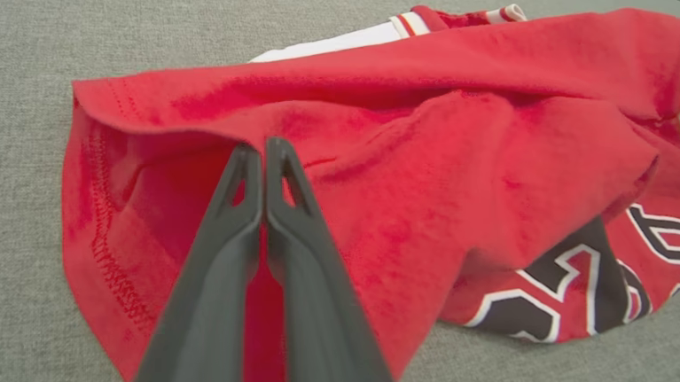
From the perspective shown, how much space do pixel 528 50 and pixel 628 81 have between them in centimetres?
5.8

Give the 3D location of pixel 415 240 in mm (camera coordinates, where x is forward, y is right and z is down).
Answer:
(138, 21, 14)

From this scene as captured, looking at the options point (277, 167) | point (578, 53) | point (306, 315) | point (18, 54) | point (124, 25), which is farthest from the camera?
point (578, 53)

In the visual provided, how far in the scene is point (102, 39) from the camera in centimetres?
19.0

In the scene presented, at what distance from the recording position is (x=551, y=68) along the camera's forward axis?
211 millimetres

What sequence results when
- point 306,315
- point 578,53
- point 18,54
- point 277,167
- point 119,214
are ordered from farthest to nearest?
point 578,53
point 18,54
point 119,214
point 277,167
point 306,315

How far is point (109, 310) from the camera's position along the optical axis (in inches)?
5.18

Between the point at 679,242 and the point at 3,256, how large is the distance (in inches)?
11.11

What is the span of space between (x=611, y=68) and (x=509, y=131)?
0.09 m

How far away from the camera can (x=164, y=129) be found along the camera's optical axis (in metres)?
0.13

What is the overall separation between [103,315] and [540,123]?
17.7 centimetres

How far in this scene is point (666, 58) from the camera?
24.6 cm

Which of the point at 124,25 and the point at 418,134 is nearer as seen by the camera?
the point at 418,134

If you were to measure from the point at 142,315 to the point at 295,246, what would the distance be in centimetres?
8.4

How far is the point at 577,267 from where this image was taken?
0.618 ft

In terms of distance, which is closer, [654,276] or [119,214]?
[119,214]

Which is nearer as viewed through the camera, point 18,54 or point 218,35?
point 18,54

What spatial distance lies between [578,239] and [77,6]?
25.0 centimetres

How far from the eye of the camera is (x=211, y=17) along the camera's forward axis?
228mm

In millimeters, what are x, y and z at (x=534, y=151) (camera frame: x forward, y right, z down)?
(180, 72, -16)

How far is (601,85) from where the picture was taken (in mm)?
218

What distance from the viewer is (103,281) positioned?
0.13 m

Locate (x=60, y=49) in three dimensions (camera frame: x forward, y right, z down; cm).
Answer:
(17.7, -13.0, -6.6)
